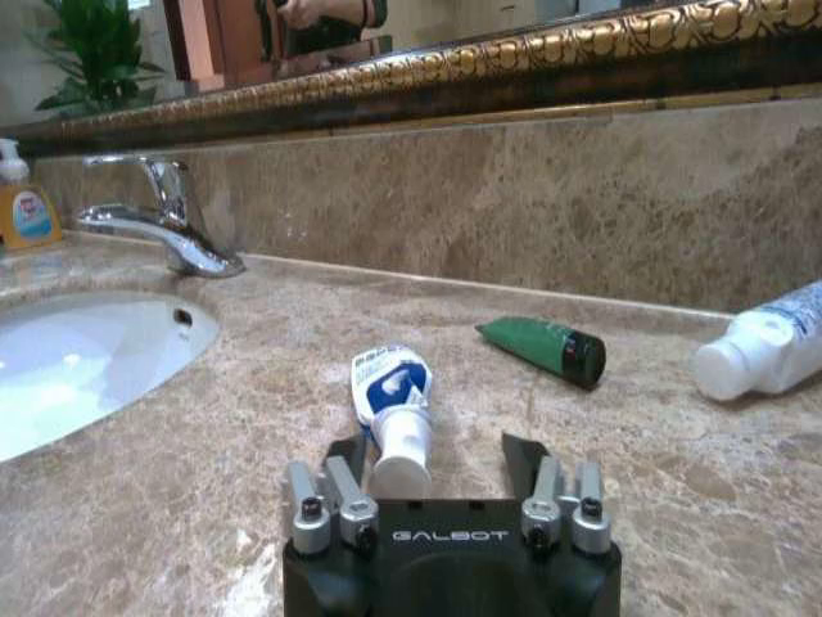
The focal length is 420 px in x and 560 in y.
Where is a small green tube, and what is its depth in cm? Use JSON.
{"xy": [541, 348], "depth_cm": 29.3}
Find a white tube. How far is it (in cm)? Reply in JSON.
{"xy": [768, 351], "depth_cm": 23.7}
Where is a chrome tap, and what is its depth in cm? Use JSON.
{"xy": [174, 225], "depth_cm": 54.6}
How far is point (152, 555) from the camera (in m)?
0.19
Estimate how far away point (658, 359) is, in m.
0.29
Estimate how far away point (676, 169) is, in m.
0.33
